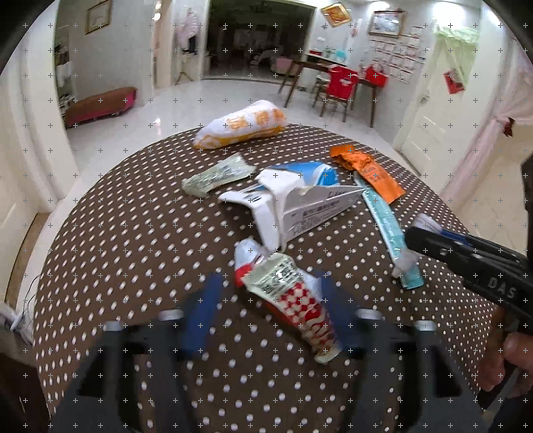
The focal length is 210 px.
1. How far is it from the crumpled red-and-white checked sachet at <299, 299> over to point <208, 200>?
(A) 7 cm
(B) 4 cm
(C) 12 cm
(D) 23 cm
C
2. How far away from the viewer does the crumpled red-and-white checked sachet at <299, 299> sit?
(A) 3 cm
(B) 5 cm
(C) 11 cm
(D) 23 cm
C
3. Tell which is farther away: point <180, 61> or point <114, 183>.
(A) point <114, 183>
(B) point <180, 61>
B
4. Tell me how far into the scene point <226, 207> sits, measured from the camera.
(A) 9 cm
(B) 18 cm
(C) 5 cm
B
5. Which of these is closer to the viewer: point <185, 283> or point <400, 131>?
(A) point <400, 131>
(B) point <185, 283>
B
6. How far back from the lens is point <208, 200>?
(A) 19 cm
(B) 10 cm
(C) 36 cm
A
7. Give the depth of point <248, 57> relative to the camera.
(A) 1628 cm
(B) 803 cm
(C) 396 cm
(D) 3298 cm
C
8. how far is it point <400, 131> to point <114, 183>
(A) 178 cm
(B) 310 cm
B
